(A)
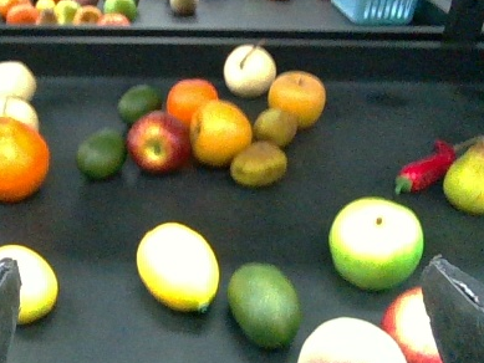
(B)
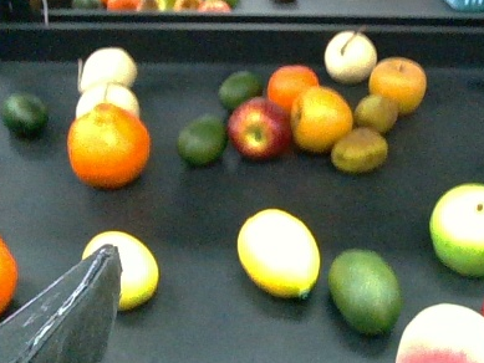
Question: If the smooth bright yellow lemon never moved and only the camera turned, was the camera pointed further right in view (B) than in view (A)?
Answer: no

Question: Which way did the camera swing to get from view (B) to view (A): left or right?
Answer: right

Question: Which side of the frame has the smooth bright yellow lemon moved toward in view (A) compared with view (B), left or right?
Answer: left

